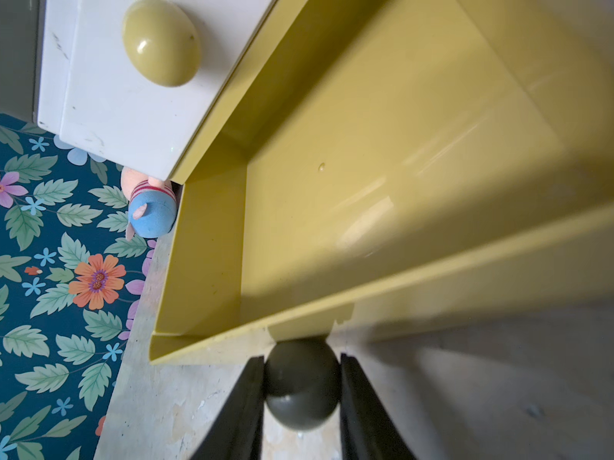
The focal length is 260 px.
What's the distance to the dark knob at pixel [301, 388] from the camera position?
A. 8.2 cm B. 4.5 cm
A
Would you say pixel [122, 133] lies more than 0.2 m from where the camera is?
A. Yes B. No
B
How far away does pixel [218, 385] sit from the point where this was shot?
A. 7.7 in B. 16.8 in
A
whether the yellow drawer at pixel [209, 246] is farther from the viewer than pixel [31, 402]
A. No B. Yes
A
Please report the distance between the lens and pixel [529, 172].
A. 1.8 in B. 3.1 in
B
